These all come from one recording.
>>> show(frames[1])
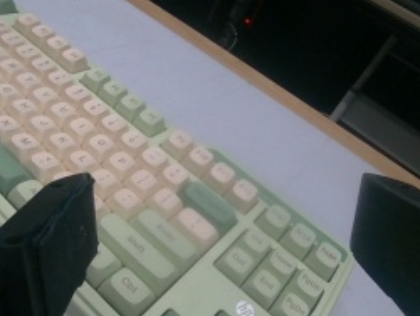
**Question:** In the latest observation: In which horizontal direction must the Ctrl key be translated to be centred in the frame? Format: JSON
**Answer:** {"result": "right"}

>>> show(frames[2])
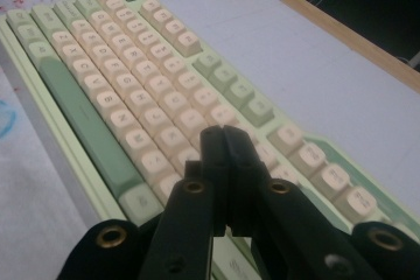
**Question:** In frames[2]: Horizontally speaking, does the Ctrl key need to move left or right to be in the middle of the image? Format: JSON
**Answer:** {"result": "right"}

